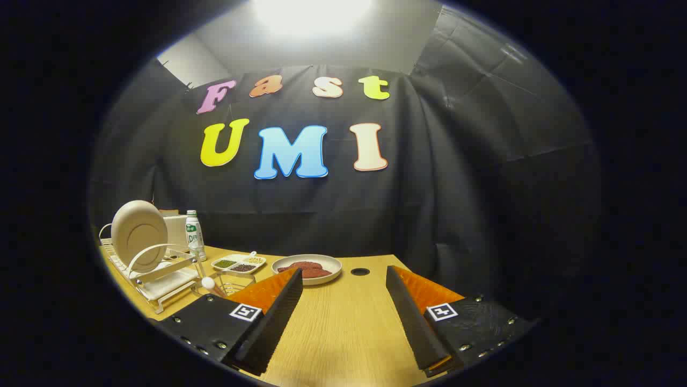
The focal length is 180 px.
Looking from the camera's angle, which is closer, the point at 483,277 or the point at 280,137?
the point at 483,277

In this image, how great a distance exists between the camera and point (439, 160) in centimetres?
76.0

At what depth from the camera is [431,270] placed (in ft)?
2.321

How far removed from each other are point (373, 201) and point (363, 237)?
192mm

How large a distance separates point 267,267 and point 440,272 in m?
0.676

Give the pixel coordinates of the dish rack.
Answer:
[161, 274]

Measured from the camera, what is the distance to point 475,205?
54.3 centimetres

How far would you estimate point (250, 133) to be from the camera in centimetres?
77.5

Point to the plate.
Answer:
[139, 231]

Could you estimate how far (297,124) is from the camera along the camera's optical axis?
82.1 cm

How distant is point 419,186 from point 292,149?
2.132ft

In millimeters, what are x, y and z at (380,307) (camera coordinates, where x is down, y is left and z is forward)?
(196, -52, 229)

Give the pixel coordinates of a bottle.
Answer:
(194, 234)

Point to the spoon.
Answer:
(208, 283)

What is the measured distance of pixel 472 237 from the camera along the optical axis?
53.1 cm

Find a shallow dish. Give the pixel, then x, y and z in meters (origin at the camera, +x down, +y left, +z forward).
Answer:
[307, 267], at (0.185, 0.099, 0.387)

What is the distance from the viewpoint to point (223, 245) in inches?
26.20

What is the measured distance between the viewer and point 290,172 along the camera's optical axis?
0.774 metres

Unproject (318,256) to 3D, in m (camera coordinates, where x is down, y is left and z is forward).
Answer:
(0.185, 0.087, 0.480)

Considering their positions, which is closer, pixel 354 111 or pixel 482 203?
pixel 482 203

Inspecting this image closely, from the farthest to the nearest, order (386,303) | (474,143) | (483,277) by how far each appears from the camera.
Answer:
1. (474,143)
2. (483,277)
3. (386,303)

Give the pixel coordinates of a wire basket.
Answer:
(232,282)

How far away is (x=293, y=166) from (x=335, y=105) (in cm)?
49.2
